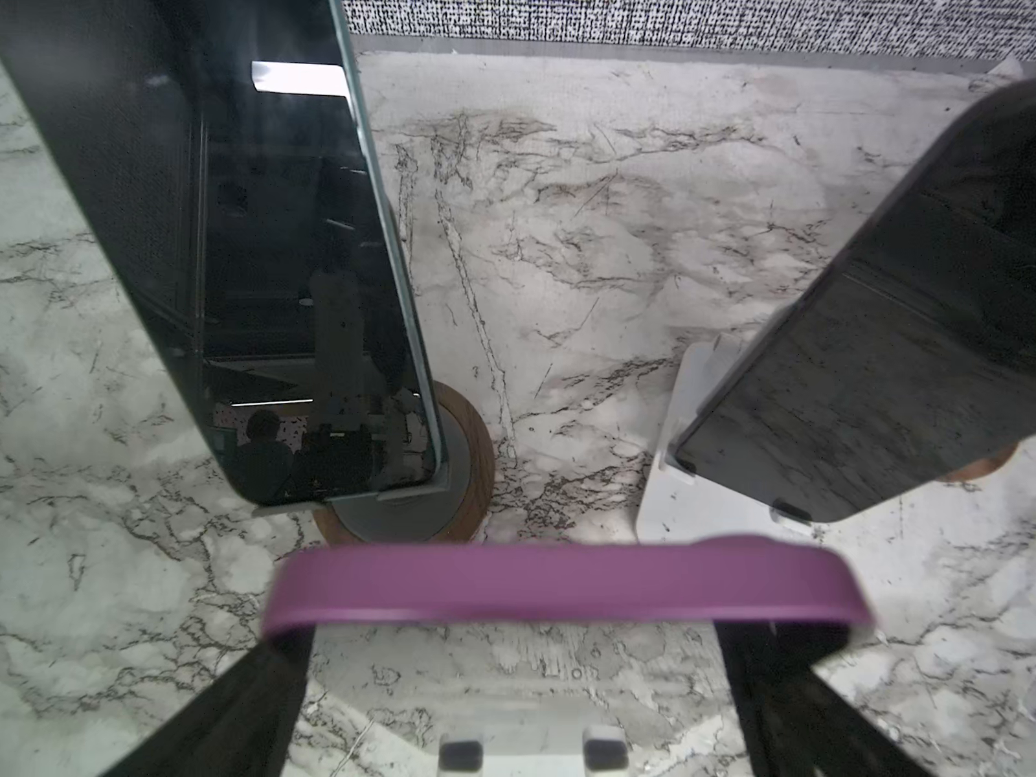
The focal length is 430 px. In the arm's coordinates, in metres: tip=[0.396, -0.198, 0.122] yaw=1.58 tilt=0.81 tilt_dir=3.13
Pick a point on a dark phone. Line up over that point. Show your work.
Dark phone: at (305, 269)
Spot straight below the gripper: (505, 605)
Offset right in the picture ~ -0.053 m
Offset up in the picture ~ 0.084 m
Picture right, in the arm's axes = (cos(yaw), sin(yaw)) = (cos(1.58), sin(1.58)) = (-0.009, 1.000)
Picture up, in the arm's axes = (-sin(yaw), cos(yaw)) = (-1.000, -0.009)
Move = offset right * picture right + offset up * picture up = -0.053 * (-0.009, 1.000) + 0.084 * (-1.000, -0.009) = (-0.084, -0.054) m
Target = tip + move = (0.396, -0.198) + (-0.084, -0.054) = (0.312, -0.252) m
Length of the move = sqrt((-0.084)**2 + (-0.054)**2) = 0.100 m
Lined up before the move (within 0.02 m)? 0.100 >= 0.02, so no
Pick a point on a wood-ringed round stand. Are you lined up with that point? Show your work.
Wood-ringed round stand: at (473, 463)
Spot straight below the gripper: (505, 605)
Offset right in the picture ~ -0.016 m
Offset up in the picture ~ 0.061 m
Picture right, in the arm's axes = (cos(yaw), sin(yaw)) = (cos(1.58), sin(1.58)) = (-0.009, 1.000)
Picture up, in the arm's axes = (-sin(yaw), cos(yaw)) = (-1.000, -0.009)
Move = offset right * picture right + offset up * picture up = -0.016 * (-0.009, 1.000) + 0.061 * (-1.000, -0.009) = (-0.061, -0.017) m
Target = tip + move = (0.396, -0.198) + (-0.061, -0.017) = (0.335, -0.215) m
Length of the move = sqrt((-0.061)**2 + (-0.017)**2) = 0.063 m
Lined up (within 0.02 m)? 0.063 >= 0.02, so no
